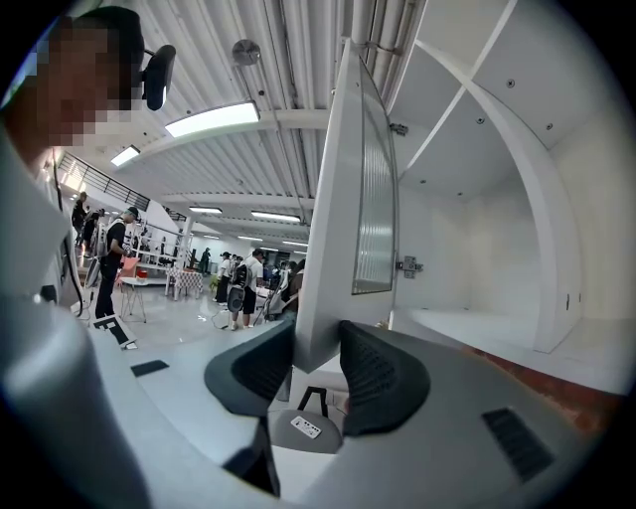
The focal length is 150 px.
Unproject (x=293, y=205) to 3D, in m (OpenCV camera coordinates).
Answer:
(-0.557, -1.013, 3.187)

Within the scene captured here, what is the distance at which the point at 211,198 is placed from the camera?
3248 mm

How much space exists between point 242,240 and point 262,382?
491.1 cm

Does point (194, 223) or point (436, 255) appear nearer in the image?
point (436, 255)

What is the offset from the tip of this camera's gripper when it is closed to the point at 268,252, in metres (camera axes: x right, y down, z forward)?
(-1.473, -0.041, 4.193)

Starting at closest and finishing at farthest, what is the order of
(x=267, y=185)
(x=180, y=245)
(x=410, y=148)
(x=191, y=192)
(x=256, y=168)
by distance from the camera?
1. (x=410, y=148)
2. (x=256, y=168)
3. (x=267, y=185)
4. (x=191, y=192)
5. (x=180, y=245)

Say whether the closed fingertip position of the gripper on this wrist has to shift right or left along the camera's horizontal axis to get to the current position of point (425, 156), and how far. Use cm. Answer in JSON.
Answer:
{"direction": "right", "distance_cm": 22.1}

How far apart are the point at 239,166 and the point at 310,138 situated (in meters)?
1.398

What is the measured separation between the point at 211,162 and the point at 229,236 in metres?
2.643

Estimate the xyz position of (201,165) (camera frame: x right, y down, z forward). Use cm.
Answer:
(-216.9, -158.5, 212.6)

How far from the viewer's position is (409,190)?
0.340 meters

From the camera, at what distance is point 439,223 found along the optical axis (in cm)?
32.4

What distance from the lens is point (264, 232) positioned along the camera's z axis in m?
4.163

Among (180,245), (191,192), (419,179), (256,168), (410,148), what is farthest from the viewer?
(180,245)

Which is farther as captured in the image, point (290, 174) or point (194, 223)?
point (194, 223)

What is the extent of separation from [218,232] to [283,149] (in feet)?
11.990

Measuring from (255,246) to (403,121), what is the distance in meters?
4.552

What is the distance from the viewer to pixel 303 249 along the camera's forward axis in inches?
167.42

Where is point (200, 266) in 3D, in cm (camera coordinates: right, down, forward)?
(-377.7, 48.8, 405.1)

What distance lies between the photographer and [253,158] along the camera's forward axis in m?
2.022

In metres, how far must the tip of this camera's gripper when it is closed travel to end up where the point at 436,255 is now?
0.356

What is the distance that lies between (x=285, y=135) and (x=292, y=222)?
2.387m

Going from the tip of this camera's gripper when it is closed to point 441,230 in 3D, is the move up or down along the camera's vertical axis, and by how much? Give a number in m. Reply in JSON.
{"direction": "up", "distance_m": 0.108}

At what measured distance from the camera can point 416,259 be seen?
1.018ft

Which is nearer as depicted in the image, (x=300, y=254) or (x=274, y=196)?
(x=274, y=196)

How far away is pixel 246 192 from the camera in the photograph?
3.149 meters

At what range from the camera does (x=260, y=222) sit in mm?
3936
